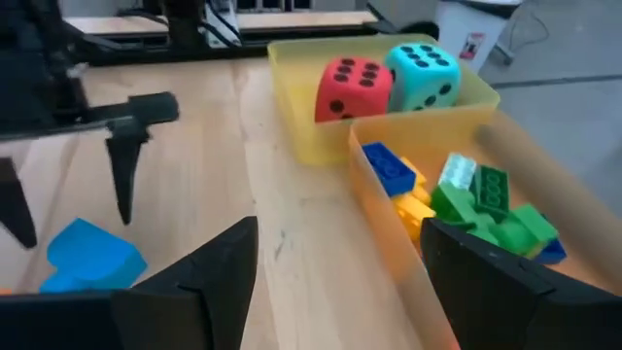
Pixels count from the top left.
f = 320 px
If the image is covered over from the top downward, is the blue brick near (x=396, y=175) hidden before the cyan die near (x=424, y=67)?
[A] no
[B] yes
A
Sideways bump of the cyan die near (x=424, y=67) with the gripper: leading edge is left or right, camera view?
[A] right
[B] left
A
